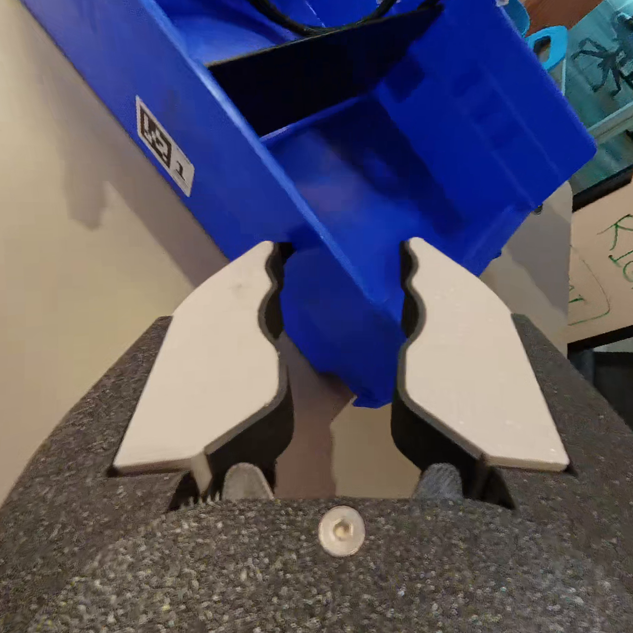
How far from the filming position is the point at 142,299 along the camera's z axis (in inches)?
7.37

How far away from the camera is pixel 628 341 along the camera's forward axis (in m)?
2.054

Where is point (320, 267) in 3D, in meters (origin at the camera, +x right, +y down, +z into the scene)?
(0.002, -0.020, 0.136)

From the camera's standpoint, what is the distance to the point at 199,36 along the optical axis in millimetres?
228

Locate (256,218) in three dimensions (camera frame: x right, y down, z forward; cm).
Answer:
(-2.3, -4.1, 14.8)

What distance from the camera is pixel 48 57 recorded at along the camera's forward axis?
0.189m

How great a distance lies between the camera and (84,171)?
18.7 centimetres

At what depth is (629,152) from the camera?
306.2 cm

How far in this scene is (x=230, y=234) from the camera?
0.177 metres

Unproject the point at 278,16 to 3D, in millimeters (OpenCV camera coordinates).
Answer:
(-22, -180, 206)

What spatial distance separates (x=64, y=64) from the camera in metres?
0.191

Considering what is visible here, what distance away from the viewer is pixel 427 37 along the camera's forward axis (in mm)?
233
